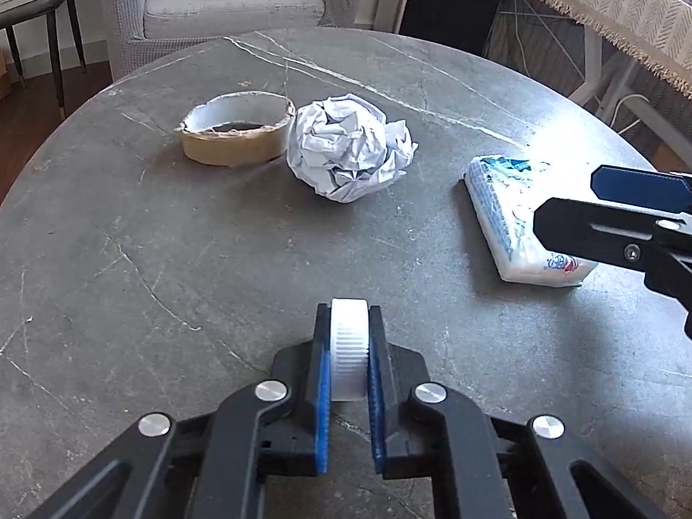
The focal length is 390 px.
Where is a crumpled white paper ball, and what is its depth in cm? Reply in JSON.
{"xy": [349, 148], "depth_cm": 15.3}
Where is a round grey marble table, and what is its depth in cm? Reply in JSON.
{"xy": [132, 281], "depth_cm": 12.9}
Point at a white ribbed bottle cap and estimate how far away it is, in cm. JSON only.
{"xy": [349, 345], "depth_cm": 10.1}
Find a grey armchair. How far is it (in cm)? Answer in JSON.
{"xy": [232, 10], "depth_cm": 82.4}
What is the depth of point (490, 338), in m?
0.14
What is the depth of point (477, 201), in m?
0.18
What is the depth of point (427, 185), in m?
0.20
